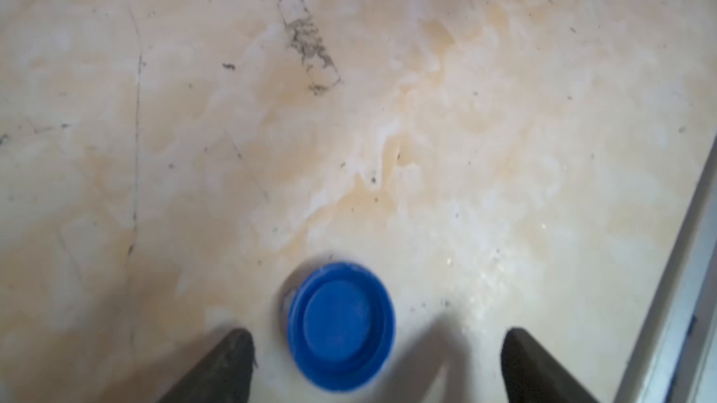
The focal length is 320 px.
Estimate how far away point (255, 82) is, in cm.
12.6
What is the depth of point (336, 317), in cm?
10.2
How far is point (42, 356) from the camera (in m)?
0.088
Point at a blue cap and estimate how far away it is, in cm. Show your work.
Location: (340, 312)
Opposite edges: (287, 327), (394, 327)
Size in pixels = 394 − 287 = 107 px
Physical size ≈ 3.3 cm
Depth = focal length × physical size / size in pixels = 320 × 3.3 / 107 = 9.9 cm
